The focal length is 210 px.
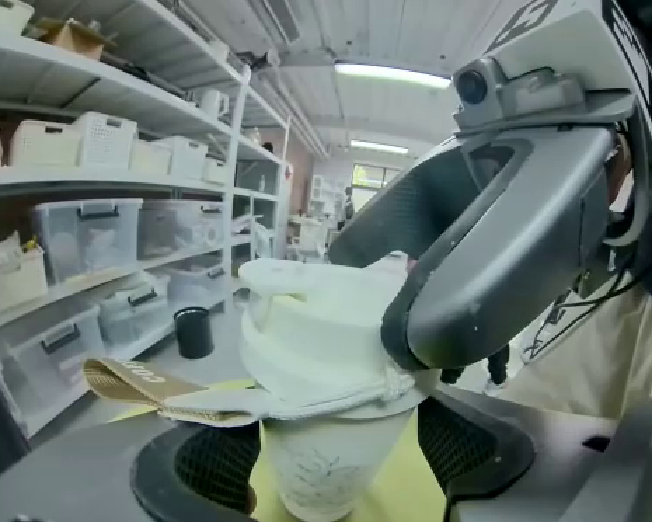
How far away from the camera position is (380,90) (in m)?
2.682

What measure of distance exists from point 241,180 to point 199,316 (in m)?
1.865

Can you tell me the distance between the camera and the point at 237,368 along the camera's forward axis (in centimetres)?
110.8

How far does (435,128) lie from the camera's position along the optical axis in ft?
11.008

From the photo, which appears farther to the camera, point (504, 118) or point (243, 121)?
point (243, 121)

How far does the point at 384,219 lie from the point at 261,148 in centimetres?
211.2

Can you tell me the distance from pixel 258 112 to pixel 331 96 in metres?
1.890

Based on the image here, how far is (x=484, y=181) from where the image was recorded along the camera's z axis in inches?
4.18

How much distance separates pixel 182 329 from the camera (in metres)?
1.044

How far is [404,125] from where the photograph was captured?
3.638 meters

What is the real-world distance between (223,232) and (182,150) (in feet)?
2.078

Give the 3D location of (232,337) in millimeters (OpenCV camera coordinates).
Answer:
(-682, 537, 1394)

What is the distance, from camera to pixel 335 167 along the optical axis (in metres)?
5.032

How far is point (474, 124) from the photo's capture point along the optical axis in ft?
0.316

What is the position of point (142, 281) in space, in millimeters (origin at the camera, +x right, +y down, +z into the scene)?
(-934, 79, 891)

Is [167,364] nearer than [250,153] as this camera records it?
Yes

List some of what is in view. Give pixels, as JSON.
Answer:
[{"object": "small translucent white bottle", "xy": [318, 469]}, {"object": "tan strap", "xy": [140, 385]}]
